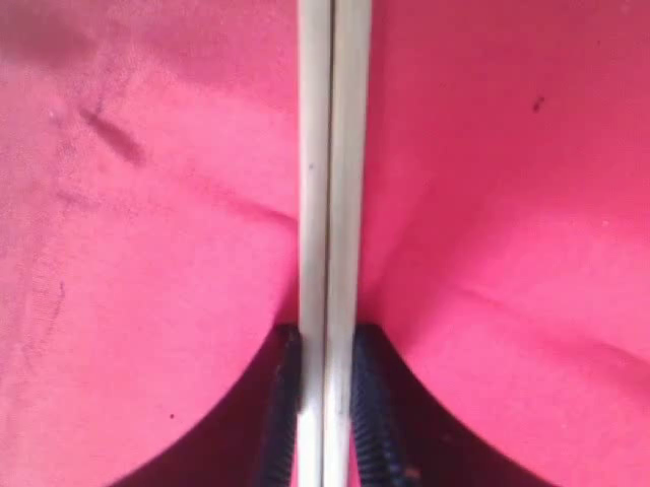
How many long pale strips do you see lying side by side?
There are two.
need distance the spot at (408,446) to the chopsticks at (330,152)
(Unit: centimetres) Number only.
5.6
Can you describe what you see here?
I see pale, slender sticks running lengthwise between my dark gripper fingers, over a wrinkled pink surface with some dark marks.
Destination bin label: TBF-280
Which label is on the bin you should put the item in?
TBF-280
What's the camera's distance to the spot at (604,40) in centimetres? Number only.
9.6
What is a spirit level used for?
It is used to check whether a surface is perfectly horizontal or vertical.
